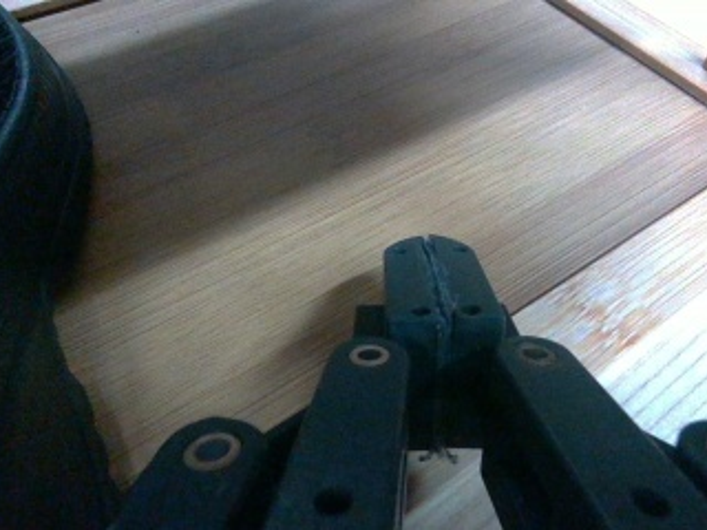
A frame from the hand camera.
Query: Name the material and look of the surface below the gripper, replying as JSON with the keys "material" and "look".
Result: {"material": "wood", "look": "light brown with visible grain"}
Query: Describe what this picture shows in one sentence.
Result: A dark robotic gripper with its jaws closed points toward a wooden surface, with a dark, curved object at the left edge.
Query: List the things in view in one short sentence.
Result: In view are a dark gripper, a wooden surface and a dark, curved object at the left.
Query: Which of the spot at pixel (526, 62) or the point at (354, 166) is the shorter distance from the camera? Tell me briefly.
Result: The point at (354, 166) is closest.
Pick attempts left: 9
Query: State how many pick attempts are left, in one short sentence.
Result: There are 9 pick attempts left.
